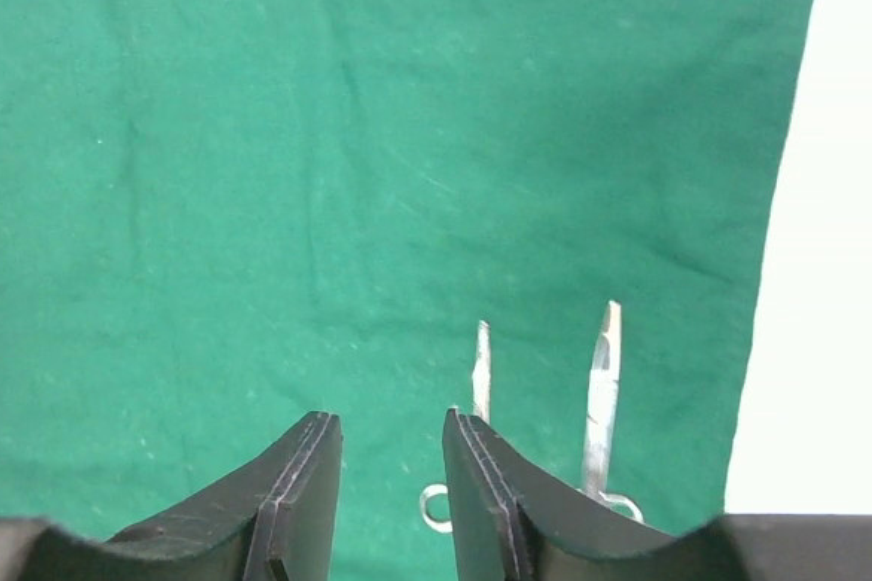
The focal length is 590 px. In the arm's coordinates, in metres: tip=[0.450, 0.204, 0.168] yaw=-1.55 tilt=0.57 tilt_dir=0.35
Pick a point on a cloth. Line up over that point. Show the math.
Cloth: pixel (222, 212)
Spot straight below the gripper: (449, 281)
Gap right in the image ≈ -0.118 m
Gap up in the image ≈ 0.030 m
Image right, in the arm's axes = (cos(yaw), sin(yaw)) = (cos(-1.55), sin(-1.55)) = (0.021, -1.000)
Image up, in the arm's axes = (-sin(yaw), cos(yaw)) = (1.000, 0.021)
Move = gap right × image right + gap up × image up = -0.118 × (0.021, -1.000) + 0.030 × (1.000, 0.021) = (0.028, 0.119) m
Goal = tip + move = (0.450, 0.204) + (0.028, 0.119) = (0.478, 0.323) m
Length of the move = √(0.028² + 0.119²) = 0.122 m
Lined up to begin with (within 0.02 m)? 0.122 ≥ 0.02, so no
